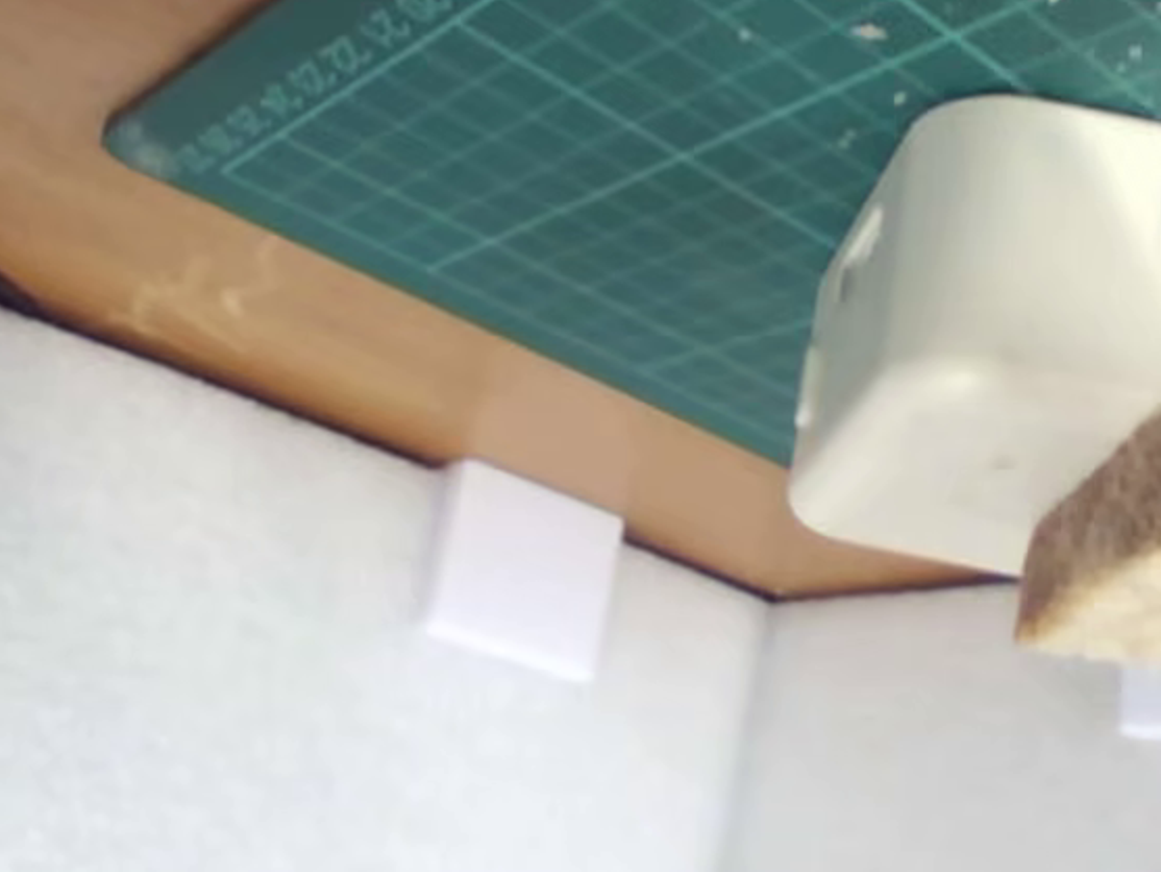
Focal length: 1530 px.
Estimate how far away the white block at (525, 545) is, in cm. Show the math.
True span ≈ 6.9 cm
Edge pixels: (503, 658), (538, 484)
Span in the image = √((538 − 503)² + (658 − 484)²) = 177 px
Depth = focal length × true span ÷ span in the image = 1530 × 6.9 ÷ 177 = 59.6 cm
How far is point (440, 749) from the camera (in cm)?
58.1
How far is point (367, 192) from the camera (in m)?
0.385
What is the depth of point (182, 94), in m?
0.356
